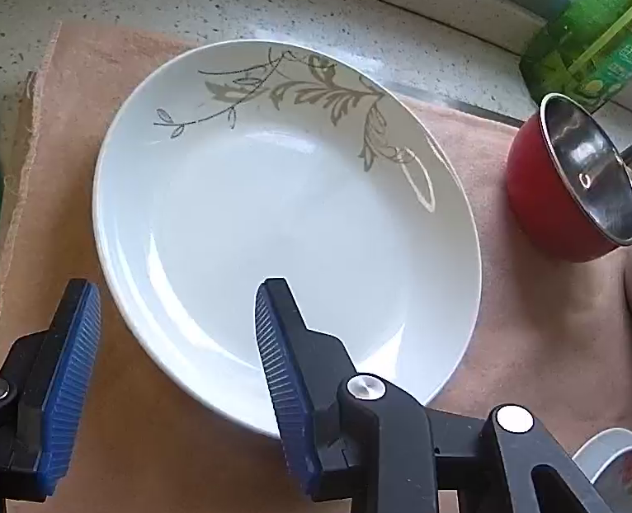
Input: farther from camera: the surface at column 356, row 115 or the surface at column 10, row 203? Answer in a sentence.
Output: Of the surface at column 356, row 115 and the surface at column 10, row 203, the more distant from the viewpoint is the surface at column 356, row 115.
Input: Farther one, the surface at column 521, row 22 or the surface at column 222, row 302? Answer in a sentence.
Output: Of the pair the surface at column 521, row 22 and the surface at column 222, row 302, the one farther out is the surface at column 521, row 22.
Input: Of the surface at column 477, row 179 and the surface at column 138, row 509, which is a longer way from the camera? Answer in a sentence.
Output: Of the surface at column 477, row 179 and the surface at column 138, row 509, the more remote from the camera is the surface at column 477, row 179.
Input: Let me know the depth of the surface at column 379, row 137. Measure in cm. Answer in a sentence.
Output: The distance between the lens and the surface at column 379, row 137 is 26.1 cm.
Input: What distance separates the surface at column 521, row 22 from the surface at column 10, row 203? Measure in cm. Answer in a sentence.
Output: Between the surface at column 521, row 22 and the surface at column 10, row 203, the distance is 47.3 cm.
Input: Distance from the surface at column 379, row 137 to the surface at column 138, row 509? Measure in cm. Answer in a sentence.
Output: The distance separating the surface at column 138, row 509 and the surface at column 379, row 137 is roughly 20.6 cm.
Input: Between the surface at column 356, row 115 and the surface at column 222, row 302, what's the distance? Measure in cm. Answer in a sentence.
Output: A string stretched from the surface at column 356, row 115 to the surface at column 222, row 302 would measure 12.3 cm.
